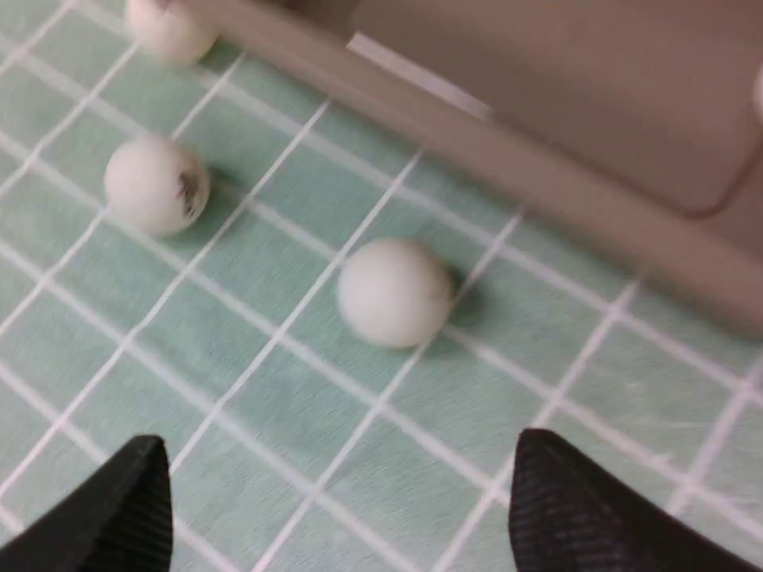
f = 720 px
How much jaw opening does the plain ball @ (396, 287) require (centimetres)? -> 4.2
